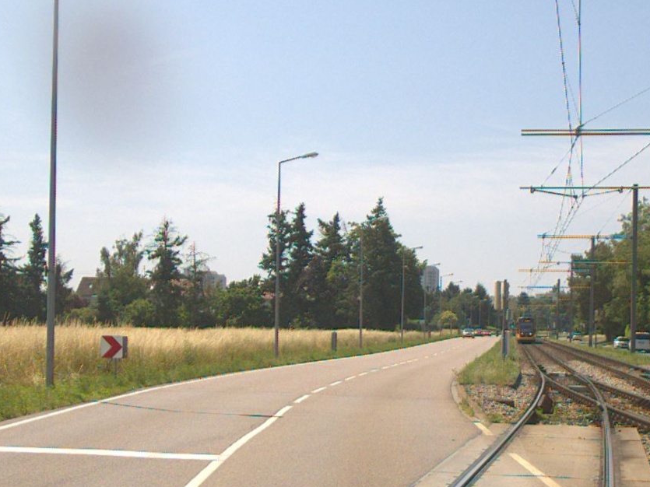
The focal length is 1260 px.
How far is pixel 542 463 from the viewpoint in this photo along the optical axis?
14.6 meters

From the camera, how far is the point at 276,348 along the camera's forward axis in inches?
2133

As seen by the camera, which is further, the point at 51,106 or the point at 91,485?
the point at 51,106

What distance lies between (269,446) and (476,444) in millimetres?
2955

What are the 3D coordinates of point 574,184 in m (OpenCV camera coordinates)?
(7.64, -1.70, 38.54)

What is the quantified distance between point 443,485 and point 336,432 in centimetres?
589

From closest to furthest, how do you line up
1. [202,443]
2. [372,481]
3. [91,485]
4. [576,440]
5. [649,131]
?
[91,485] < [372,481] < [202,443] < [576,440] < [649,131]

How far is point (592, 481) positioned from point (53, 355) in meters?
14.0

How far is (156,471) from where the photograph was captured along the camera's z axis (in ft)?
42.8

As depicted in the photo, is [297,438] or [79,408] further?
[79,408]

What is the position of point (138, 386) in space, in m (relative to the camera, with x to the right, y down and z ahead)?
(-4.28, 3.12, 28.64)

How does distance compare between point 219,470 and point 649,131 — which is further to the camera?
point 649,131

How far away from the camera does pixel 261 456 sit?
1460 cm

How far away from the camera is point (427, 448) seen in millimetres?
16088

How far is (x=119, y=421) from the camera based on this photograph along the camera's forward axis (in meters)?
19.1

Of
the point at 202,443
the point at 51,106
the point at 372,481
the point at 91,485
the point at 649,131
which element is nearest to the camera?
the point at 91,485

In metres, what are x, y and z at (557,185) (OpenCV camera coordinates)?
(7.11, -1.68, 38.60)

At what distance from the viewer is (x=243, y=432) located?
17796 millimetres

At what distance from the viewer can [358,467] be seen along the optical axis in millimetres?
13704

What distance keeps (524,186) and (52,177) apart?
1829cm

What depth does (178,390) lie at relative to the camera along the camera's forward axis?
91.4 ft

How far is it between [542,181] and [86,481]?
28142 millimetres

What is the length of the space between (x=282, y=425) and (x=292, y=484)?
23.4ft
